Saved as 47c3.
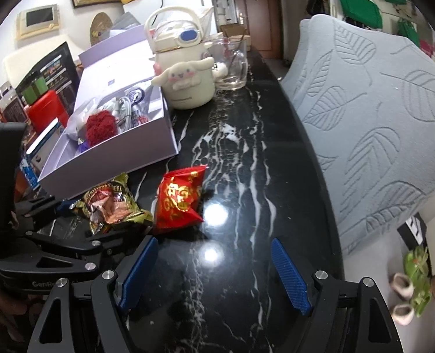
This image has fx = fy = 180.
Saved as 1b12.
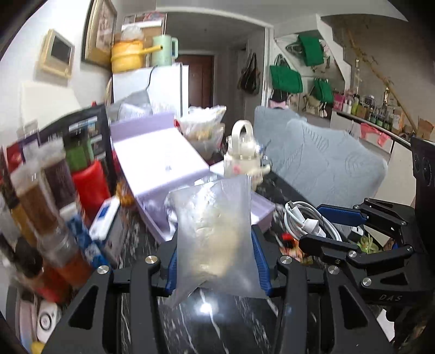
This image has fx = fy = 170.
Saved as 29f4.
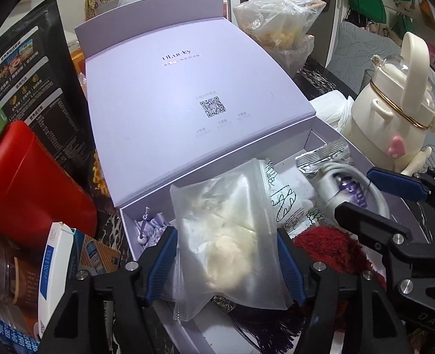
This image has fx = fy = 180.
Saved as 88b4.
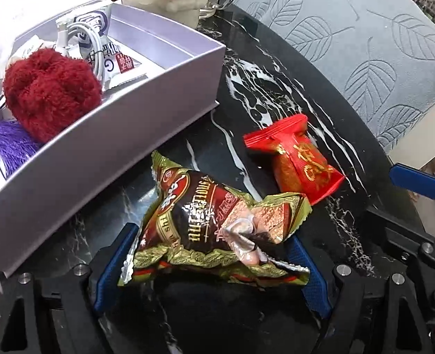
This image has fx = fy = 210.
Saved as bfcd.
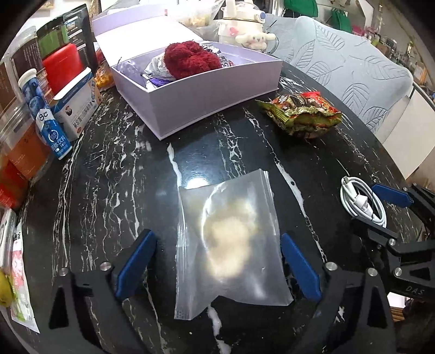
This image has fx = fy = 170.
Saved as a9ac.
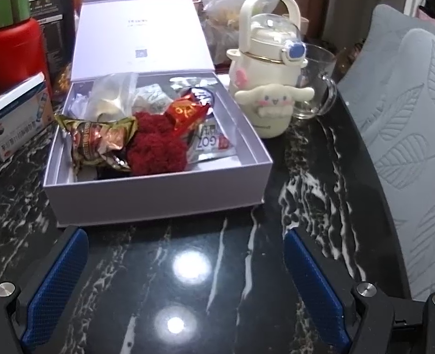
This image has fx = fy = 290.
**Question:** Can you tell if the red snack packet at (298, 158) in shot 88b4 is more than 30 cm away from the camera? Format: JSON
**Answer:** {"estimate": false}

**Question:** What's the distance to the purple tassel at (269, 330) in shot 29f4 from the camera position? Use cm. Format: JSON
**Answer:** {"estimate_cm": 10.3}

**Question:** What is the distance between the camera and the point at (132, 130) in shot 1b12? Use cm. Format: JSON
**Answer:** {"estimate_cm": 45.6}

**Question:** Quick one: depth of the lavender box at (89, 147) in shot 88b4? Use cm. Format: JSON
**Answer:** {"estimate_cm": 9.5}

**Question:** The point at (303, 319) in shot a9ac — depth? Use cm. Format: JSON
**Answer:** {"estimate_cm": 22.5}

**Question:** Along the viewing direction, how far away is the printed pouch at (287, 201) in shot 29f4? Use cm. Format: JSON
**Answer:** {"estimate_cm": 12.3}

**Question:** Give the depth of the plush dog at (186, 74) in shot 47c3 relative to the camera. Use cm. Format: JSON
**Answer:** {"estimate_cm": 23.4}

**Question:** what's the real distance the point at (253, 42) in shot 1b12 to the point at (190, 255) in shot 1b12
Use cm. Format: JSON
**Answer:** {"estimate_cm": 266.3}

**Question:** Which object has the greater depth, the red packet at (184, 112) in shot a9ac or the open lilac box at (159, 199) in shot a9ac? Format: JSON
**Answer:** {"estimate": "red packet"}

